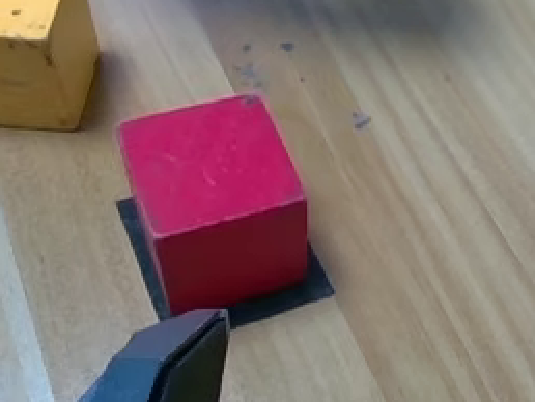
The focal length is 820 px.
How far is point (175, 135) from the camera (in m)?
0.214
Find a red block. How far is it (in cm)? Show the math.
Position in the image: (220, 197)
Edge pixels: (193, 108), (250, 297)
Apparent span = √((250 - 193)² + (297 - 108)²) = 197 px
Real span ≈ 5.3 cm
Distance from the camera = focal length × real span / apparent span = 820 × 5.3 / 197 = 22.1 cm
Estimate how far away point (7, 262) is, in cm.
23.4
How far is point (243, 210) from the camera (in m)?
0.204
